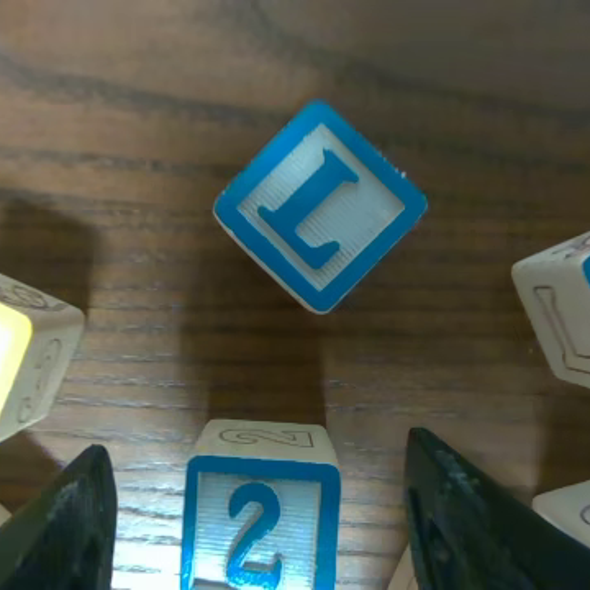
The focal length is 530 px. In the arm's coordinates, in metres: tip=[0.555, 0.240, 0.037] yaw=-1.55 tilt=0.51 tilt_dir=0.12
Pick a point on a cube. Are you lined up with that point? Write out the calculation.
Cube: at (263, 477)
Where the gripper would land: (245, 482)
Error right in the image ~ 0.003 m
Error up in the image ~ 0.001 m
Image right, in the arm's axes = (cos(yaw), sin(yaw)) = (cos(-1.55), sin(-1.55)) = (0.021, -1.000)
Image up, in the arm's axes = (-sin(yaw), cos(yaw)) = (1.000, 0.021)
Move = error right * image right + error up * image up = 0.003 * (0.021, -1.000) + 0.001 * (1.000, 0.021) = (0.001, -0.003) m
Goal = tip + move = (0.555, 0.240) + (0.001, -0.003) = (0.556, 0.237) m
Distance to move = sqrt(0.001**2 + (-0.003)**2) = 0.003 m
Lined up (within 0.02 m)? 0.003 < 0.02, so yes
